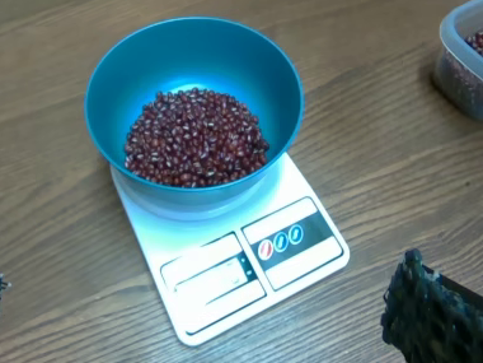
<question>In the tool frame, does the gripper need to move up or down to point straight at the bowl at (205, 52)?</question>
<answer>Down.</answer>
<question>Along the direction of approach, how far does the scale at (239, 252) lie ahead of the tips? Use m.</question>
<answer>Approximately 0.185 m.</answer>
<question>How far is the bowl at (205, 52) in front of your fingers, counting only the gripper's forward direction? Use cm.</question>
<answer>Approximately 30.5 cm.</answer>
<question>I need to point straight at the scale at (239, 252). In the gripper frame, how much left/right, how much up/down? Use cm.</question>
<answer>3.2 cm right, 15.8 cm down.</answer>
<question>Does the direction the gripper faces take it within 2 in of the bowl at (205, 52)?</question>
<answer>Yes.</answer>
